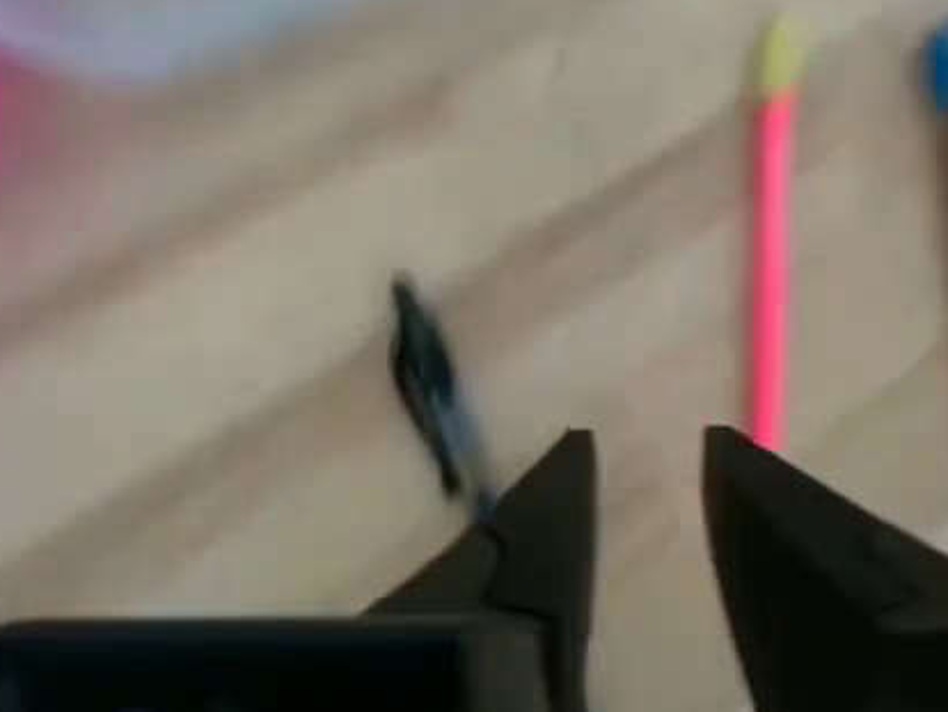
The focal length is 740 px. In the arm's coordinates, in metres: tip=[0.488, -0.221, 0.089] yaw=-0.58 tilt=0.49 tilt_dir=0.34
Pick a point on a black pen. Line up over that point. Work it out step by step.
Black pen: pixel (429, 388)
Where the gripper would land: (516, 408)
Gap right in the image ≈ -0.023 m
Gap up in the image ≈ 0.005 m
Image right, in the arm's axes = (cos(yaw), sin(yaw)) = (cos(-0.58), sin(-0.58)) = (0.836, -0.548)
Image up, in the arm's axes = (-sin(yaw), cos(yaw)) = (0.548, 0.836)
Move = gap right · image right + gap up · image up = -0.023 · (0.836, -0.548) + 0.005 · (0.548, 0.836) = (-0.016, 0.017) m
Goal = tip + move = (0.488, -0.221) + (-0.016, 0.017) = (0.472, -0.204) m
Distance to move = √((-0.016)² + 0.017²) = 0.023 m
Lined up before moving (within 0.02 m)? 0.023 ≥ 0.02, so no
